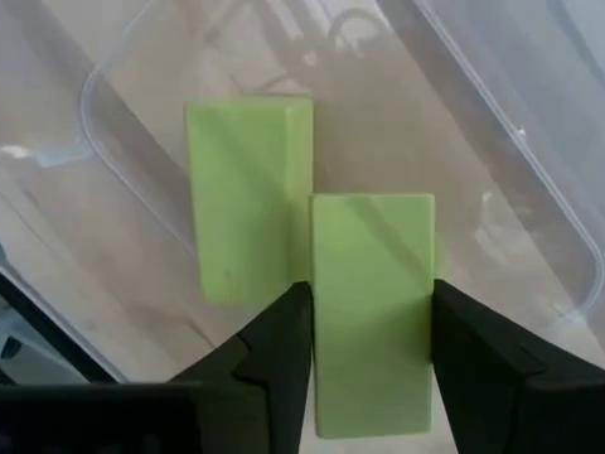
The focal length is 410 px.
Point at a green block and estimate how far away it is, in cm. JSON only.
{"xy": [250, 134], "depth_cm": 10.9}
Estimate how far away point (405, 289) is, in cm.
9.6
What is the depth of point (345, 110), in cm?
13.5
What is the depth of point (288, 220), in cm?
11.5
